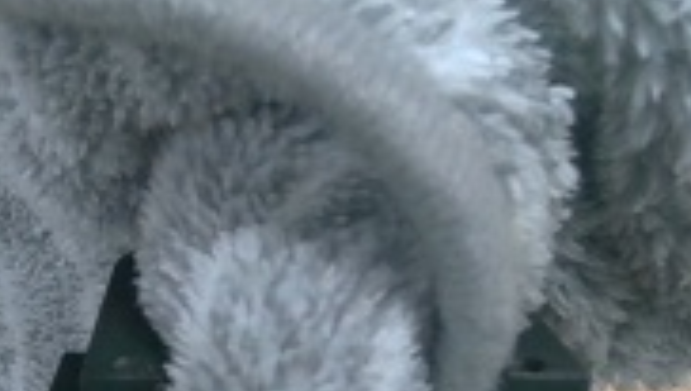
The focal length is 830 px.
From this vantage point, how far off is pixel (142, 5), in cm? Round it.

about 8 cm

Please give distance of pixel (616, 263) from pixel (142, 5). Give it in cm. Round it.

about 6 cm

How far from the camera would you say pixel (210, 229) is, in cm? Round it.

about 8 cm

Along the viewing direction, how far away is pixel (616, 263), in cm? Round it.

about 10 cm

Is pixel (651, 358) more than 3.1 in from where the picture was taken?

yes

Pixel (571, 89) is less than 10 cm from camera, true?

yes

